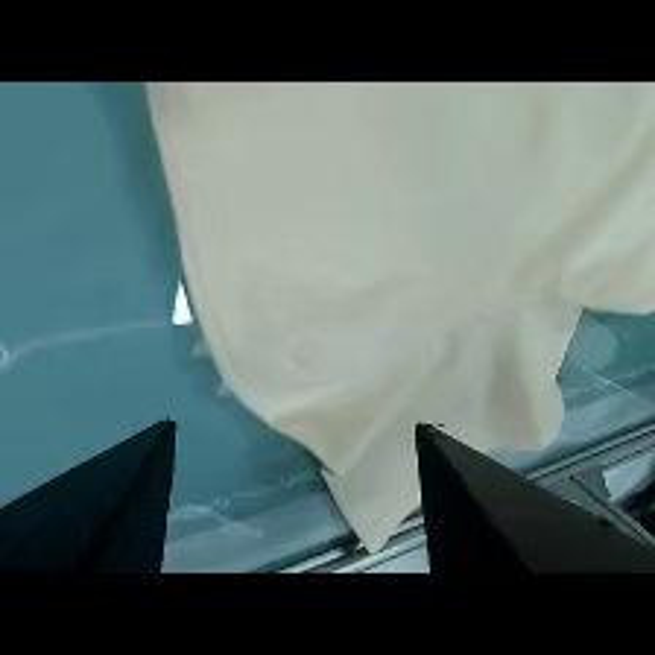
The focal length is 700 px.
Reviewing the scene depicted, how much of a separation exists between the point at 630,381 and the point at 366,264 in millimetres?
310

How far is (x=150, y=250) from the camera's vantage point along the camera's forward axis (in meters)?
0.248

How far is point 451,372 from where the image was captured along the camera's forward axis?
1.275 ft

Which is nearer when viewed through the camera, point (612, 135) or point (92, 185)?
point (92, 185)

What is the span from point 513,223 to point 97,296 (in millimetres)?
208

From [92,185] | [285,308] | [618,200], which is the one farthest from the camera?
[618,200]

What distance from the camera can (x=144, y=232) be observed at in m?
0.243

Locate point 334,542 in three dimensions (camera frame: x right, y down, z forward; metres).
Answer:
(0.018, 0.124, 0.426)

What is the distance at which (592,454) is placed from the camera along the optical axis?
21.72 inches

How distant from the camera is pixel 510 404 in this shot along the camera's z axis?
42.8 centimetres

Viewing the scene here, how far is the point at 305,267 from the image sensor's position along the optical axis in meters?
0.288

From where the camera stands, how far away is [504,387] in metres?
0.420

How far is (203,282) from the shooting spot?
0.263 m

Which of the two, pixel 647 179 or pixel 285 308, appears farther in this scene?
pixel 647 179

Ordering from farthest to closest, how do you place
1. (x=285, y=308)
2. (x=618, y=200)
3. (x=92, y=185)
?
(x=618, y=200) → (x=285, y=308) → (x=92, y=185)

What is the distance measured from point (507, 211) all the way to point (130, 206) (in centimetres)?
19.0

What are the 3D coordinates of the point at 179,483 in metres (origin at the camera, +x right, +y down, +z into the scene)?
(-0.057, 0.067, 0.322)

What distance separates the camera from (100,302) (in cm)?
24.8

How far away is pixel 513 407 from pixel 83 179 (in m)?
0.301

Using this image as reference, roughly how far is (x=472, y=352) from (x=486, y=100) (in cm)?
14.2

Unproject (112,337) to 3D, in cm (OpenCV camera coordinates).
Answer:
(-7.1, 0.0, 25.9)

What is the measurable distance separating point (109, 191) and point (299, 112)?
74mm

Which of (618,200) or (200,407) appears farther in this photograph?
(618,200)
